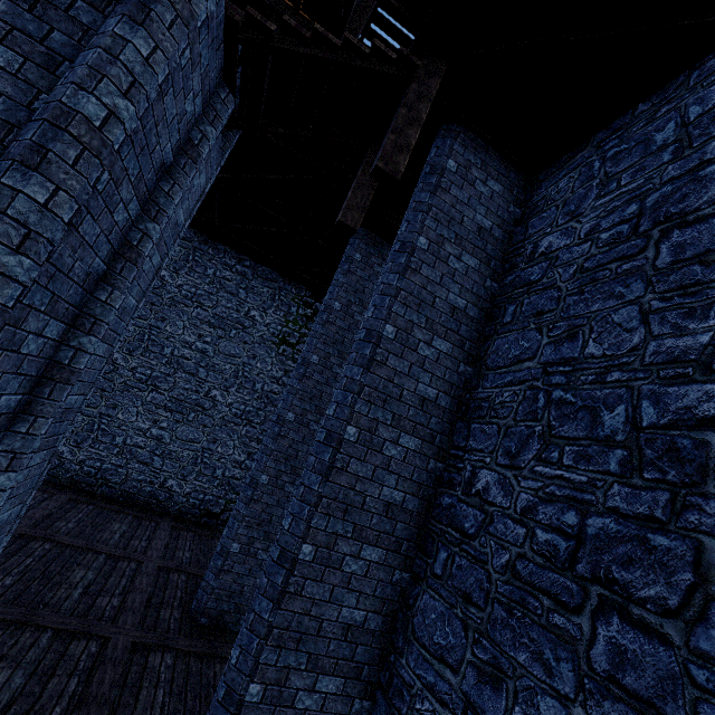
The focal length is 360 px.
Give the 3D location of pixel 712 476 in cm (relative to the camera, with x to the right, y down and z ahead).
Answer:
(249, 83, 251)

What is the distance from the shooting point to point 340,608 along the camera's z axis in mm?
4387

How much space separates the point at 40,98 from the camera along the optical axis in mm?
2902

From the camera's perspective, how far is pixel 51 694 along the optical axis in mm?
4738

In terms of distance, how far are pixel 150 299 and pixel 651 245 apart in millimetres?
14249

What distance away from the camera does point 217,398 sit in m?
13.6

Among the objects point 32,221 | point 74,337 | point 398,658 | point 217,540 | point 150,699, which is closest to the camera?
point 32,221

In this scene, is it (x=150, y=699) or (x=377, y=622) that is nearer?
(x=377, y=622)

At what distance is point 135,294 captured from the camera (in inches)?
201

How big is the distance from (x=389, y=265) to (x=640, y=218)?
3.01 meters

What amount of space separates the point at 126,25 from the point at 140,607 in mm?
9039

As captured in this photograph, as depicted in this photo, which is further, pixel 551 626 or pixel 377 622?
pixel 377 622

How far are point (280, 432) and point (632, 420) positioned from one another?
22.2 feet

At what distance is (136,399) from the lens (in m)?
12.6

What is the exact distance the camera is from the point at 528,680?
298 cm

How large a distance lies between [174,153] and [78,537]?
9497 mm

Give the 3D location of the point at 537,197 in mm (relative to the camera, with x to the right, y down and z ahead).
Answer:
(3001, -2666, 5945)

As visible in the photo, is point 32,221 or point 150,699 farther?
point 150,699

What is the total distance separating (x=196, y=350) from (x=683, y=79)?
45.7 ft

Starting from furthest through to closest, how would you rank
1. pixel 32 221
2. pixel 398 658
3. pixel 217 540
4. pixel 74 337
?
pixel 217 540
pixel 398 658
pixel 74 337
pixel 32 221

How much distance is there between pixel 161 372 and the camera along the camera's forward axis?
512 inches

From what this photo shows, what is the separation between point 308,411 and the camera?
8617mm

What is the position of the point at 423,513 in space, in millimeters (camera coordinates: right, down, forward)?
(918, 2152, 4938)
